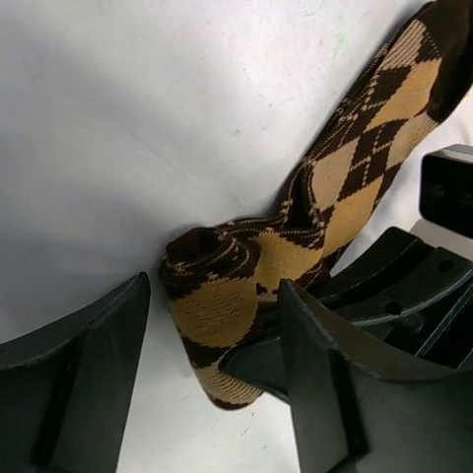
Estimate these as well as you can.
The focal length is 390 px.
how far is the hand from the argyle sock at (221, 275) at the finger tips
My estimate: 6 millimeters.
